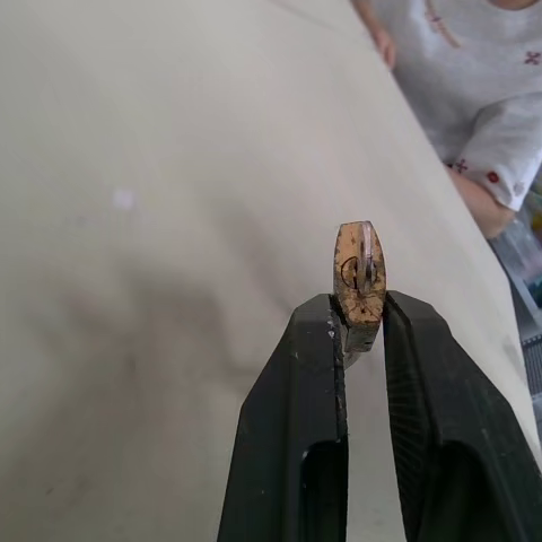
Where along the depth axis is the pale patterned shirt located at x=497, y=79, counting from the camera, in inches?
29.1 inches
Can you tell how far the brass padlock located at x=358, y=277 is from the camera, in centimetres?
9.8 centimetres
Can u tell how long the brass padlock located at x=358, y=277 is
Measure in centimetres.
3.2 centimetres
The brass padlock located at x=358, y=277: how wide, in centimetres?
1.1 centimetres
